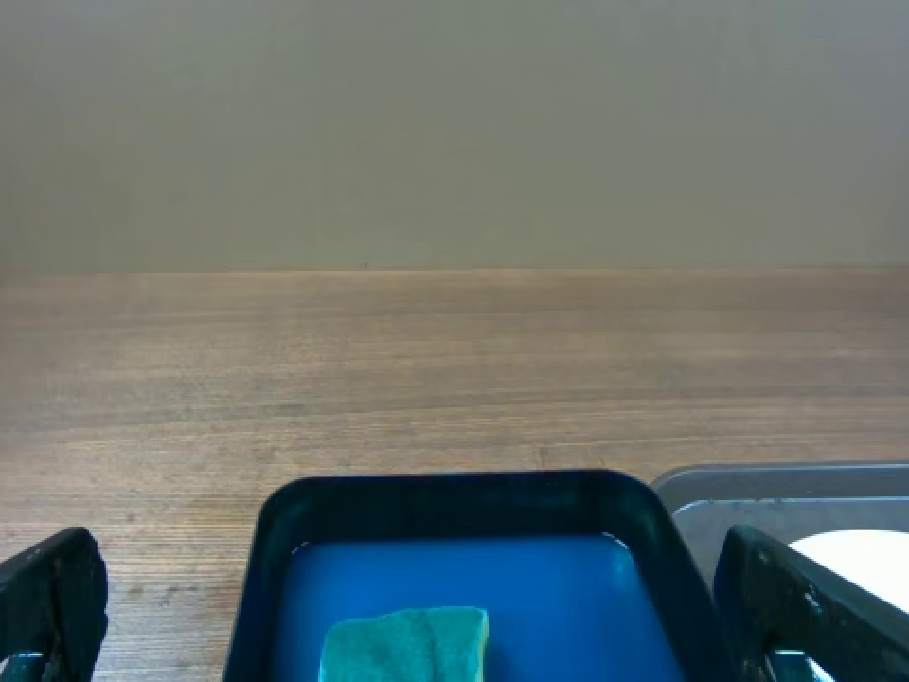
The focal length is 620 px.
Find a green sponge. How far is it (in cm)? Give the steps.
Position in the image: (417, 645)
Edge pixels: (324, 644), (485, 644)
Size in pixels = 485 - 324 = 161 px
Actual size ≈ 6.1 cm
Distance = focal length * actual size / size in pixels = 620 * 6.1 / 161 = 23.5 cm
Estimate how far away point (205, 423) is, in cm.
40.7
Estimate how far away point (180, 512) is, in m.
0.337
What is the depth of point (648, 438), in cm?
38.8
